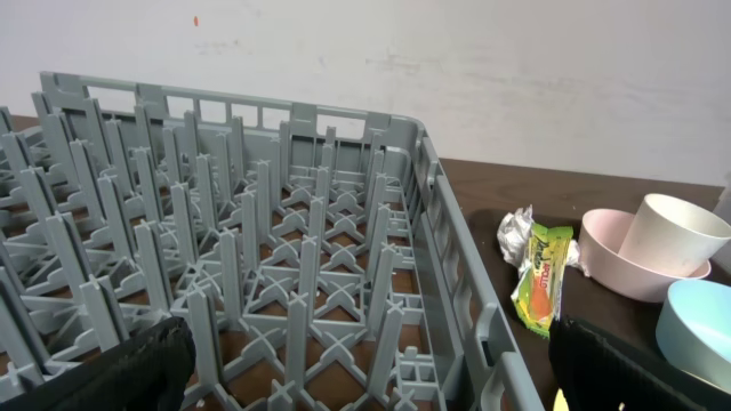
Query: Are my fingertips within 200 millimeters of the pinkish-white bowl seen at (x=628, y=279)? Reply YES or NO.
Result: NO
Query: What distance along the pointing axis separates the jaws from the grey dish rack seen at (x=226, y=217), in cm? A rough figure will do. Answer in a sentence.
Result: The forward offset of the grey dish rack seen at (x=226, y=217) from the gripper's fingertips along the gripper's axis is 28 centimeters.
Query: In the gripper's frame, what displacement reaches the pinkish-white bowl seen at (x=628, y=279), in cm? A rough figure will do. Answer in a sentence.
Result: Move the gripper 26 centimeters right, 15 centimeters down and 22 centimeters forward.
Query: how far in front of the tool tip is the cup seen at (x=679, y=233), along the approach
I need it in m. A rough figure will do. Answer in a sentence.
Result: The forward offset of the cup seen at (x=679, y=233) from the gripper's fingertips along the gripper's axis is 0.22 meters.
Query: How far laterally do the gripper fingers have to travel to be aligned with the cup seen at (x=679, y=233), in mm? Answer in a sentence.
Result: Measured sideways from the fingers, the position of the cup seen at (x=679, y=233) is 287 millimeters right.
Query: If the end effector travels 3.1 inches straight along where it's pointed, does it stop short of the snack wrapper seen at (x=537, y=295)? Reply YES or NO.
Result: YES
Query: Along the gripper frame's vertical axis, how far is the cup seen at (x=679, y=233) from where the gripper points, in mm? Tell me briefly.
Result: Move 99 millimeters down.
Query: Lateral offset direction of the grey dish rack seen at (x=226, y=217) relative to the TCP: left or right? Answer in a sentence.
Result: To center on the grey dish rack seen at (x=226, y=217), the arm must translate left.
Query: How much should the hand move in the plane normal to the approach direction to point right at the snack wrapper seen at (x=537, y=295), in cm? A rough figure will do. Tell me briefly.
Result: Go 15 centimeters right and 15 centimeters down.
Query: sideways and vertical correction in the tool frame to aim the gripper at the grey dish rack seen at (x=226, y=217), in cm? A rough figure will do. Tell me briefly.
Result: You'd move 15 centimeters left and 11 centimeters down.
